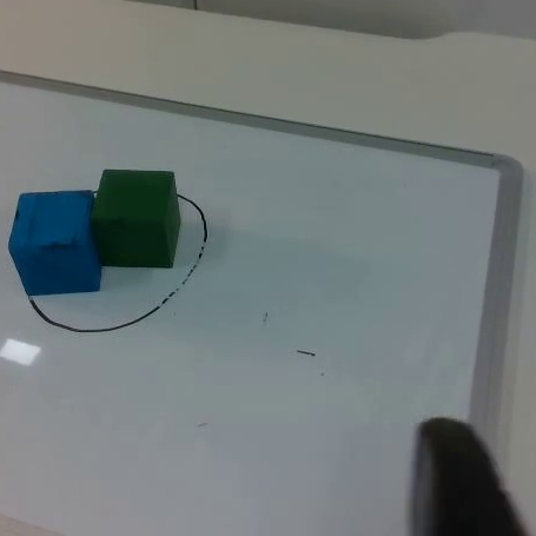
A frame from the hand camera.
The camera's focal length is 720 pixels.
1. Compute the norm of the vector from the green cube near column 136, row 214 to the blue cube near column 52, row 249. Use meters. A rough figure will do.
0.06
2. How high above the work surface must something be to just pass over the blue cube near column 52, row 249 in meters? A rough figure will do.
0.06
